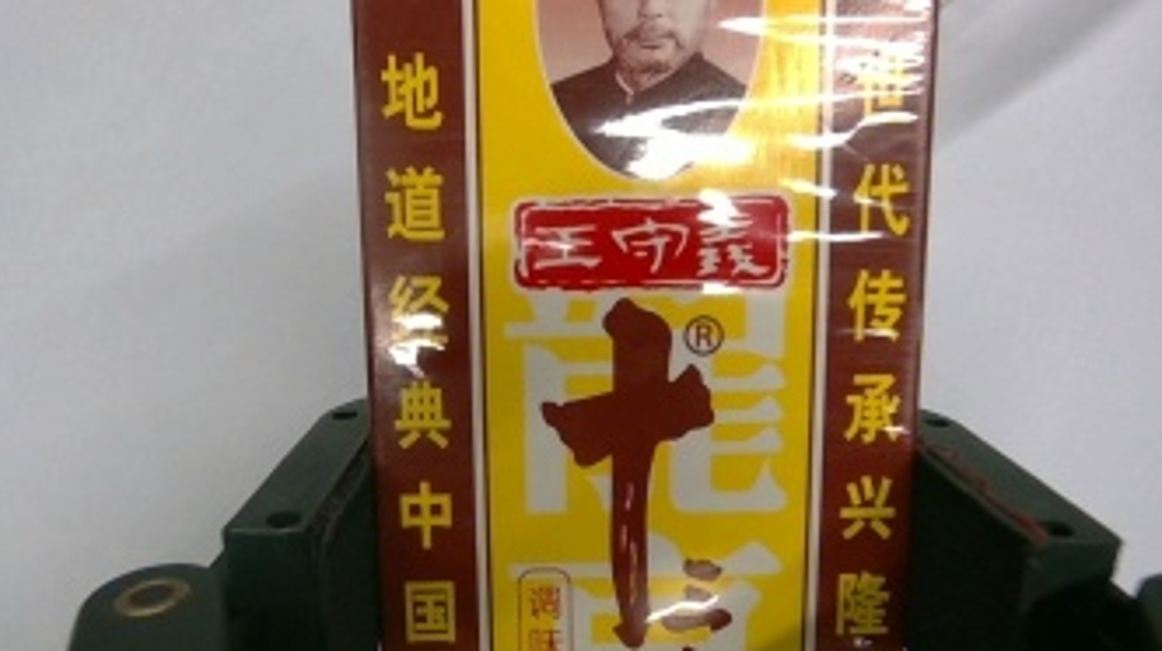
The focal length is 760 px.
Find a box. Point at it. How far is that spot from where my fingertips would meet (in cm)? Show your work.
Where the fingertips would meet: pixel (621, 456), depth ≈ 11.4 cm
Box: pixel (645, 145), depth ≈ 7.6 cm
Forward = object depth - fingertip depth = 7.6 - 11.4 = -3.8 cm
Right of the fingertips ≈ -0.1 cm
Down from the fingertips ≈ -3.4 cm
Straight-line distance = √(forward² + right² + down²) = √((-3.8)² + (-0.1)² + (-3.4)²) = 5.1 cm
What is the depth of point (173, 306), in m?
0.188
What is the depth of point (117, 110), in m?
0.209
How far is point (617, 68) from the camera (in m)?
0.075
